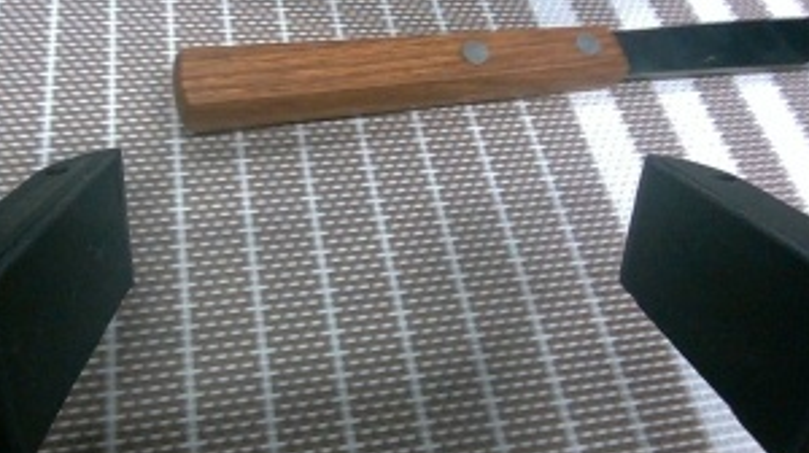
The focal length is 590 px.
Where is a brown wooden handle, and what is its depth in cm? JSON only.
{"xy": [246, 87], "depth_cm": 11.3}
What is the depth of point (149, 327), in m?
0.102
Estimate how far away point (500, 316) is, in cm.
11.0
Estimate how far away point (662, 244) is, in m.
0.087
